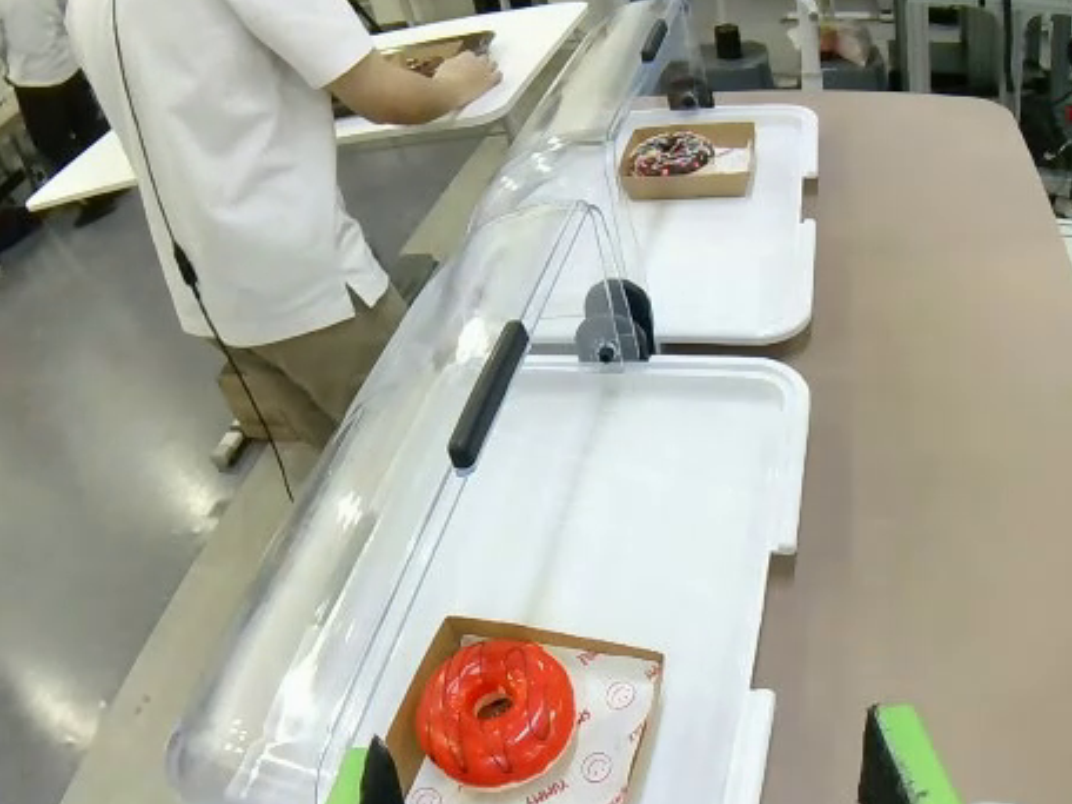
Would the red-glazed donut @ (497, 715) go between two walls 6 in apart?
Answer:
yep
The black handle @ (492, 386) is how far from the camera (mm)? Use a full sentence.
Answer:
The distance between the lens and the black handle @ (492, 386) is 402 mm.
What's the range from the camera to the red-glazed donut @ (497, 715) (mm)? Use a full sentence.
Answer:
From the lens, the red-glazed donut @ (497, 715) is about 472 mm away.
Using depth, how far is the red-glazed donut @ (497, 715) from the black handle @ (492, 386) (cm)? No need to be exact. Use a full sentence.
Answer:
The actual distance between the red-glazed donut @ (497, 715) and the black handle @ (492, 386) is close to 19 cm.
